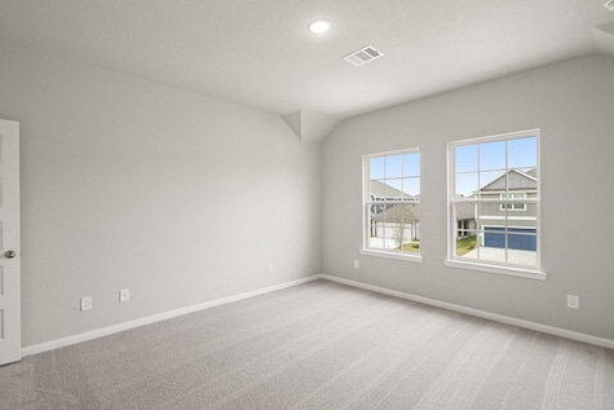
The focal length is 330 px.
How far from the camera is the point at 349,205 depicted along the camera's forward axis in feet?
17.4

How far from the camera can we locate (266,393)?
2.27 metres

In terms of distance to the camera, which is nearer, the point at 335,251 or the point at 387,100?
the point at 387,100

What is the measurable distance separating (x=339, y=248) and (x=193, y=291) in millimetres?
2495

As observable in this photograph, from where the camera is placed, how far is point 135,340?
3.00 metres

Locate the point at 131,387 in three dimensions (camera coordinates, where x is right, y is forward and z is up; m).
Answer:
(-1.28, 2.25, -1.31)

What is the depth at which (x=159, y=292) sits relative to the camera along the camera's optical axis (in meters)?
3.53

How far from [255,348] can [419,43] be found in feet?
10.1

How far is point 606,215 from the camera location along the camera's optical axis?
326 centimetres

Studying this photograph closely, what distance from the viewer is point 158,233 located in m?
3.53

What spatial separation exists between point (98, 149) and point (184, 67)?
46.7 inches

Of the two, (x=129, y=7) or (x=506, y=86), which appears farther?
(x=506, y=86)

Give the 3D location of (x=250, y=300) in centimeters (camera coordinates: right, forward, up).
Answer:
(-79, 434, -128)

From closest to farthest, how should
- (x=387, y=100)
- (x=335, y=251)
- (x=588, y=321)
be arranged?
(x=588, y=321)
(x=387, y=100)
(x=335, y=251)

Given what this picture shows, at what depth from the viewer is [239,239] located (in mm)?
4398

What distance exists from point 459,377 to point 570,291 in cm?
169

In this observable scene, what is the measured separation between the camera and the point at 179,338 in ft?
10.2

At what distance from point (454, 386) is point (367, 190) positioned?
3150mm

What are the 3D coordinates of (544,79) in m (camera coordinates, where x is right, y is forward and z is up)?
(2.37, 3.53, 1.27)

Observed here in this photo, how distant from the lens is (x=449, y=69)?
352 cm

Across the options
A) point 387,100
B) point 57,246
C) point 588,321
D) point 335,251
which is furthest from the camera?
point 335,251

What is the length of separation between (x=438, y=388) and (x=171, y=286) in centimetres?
280

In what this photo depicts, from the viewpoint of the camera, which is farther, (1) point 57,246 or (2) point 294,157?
(2) point 294,157
